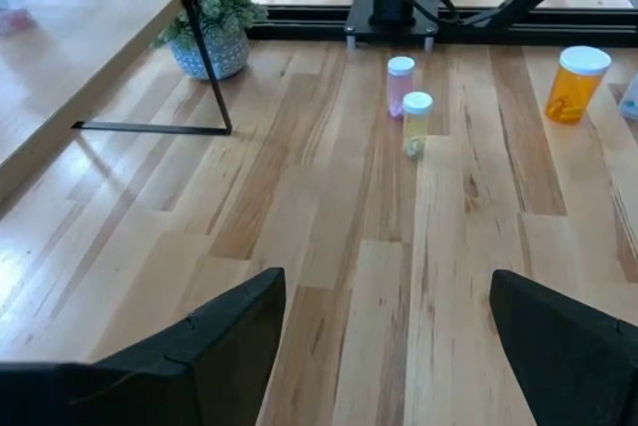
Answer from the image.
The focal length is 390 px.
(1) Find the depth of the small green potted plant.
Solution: Approx. 0.434 m.
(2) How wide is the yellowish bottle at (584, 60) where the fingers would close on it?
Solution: Approx. 0.040 m.
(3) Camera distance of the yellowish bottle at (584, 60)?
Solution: Approx. 0.375 m.
